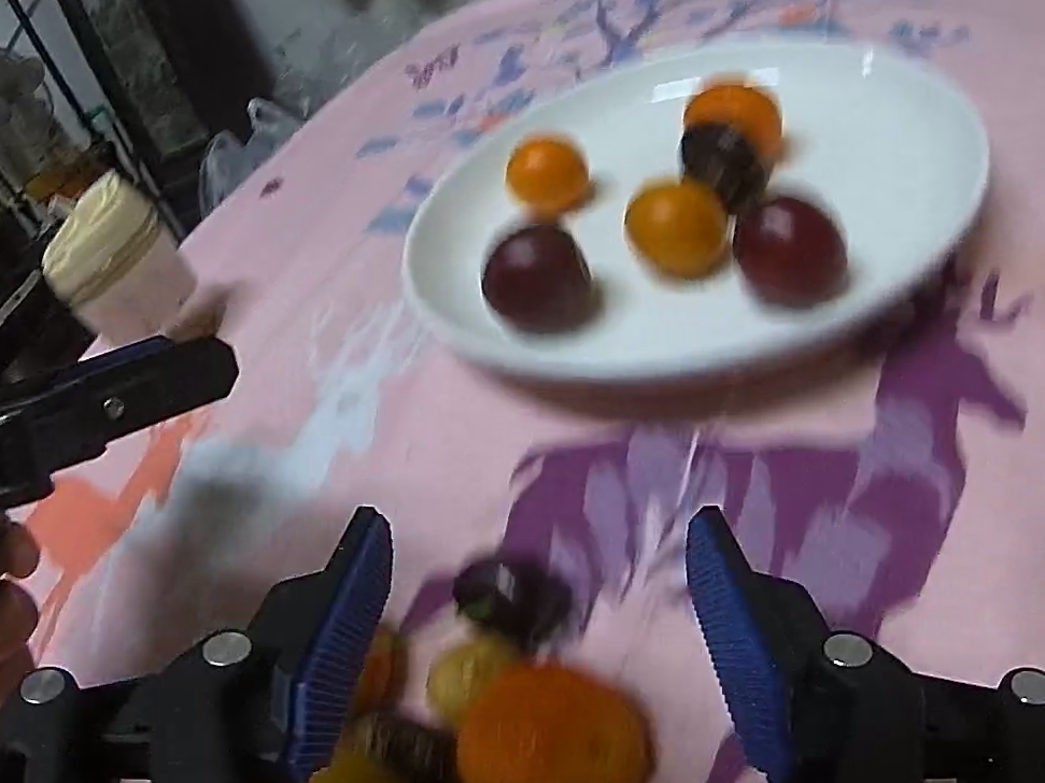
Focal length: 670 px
In the real world, how wide is the small orange fruit near column 546, row 167?
Options: 37 millimetres | 23 millimetres
=> 37 millimetres
How far back from the lens is the cream lid?
Options: 465 millimetres | 326 millimetres | 664 millimetres | 949 millimetres
=> 326 millimetres
distance from the cream lid near column 109, row 230 to the white oval plate near column 880, row 138?
Options: 412 millimetres | 188 millimetres | 899 millimetres | 1962 millimetres
=> 412 millimetres
